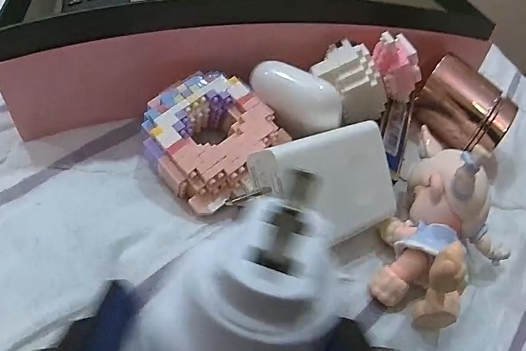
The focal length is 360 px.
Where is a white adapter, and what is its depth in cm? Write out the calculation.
Position in the image: (347, 161)
Opposite edges: (310, 136), (339, 240)
Apparent size = sqrt((339 - 310)^2 + (240 - 136)^2) = 108 px
Actual size ≈ 3.7 cm
Distance = focal length * actual size / apparent size = 360 * 3.7 / 108 = 12.3 cm
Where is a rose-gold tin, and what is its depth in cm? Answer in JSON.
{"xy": [465, 111], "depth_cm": 14.9}
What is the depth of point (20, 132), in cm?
15.2
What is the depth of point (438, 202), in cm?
12.0
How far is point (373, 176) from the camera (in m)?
0.12
